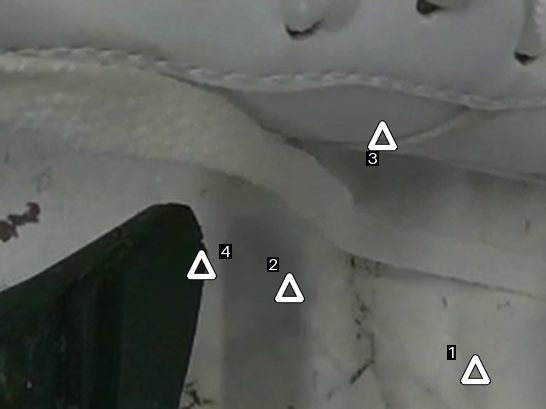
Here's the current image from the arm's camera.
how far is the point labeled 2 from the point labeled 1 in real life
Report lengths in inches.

Roughly 1.6 inches in a straight line.

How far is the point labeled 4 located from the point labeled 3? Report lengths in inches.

It comes to 2.1 inches.

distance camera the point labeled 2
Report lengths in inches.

Around 7.1 inches.

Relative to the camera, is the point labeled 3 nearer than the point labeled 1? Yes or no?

yes

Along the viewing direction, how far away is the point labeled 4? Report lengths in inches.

6.1 inches or so.

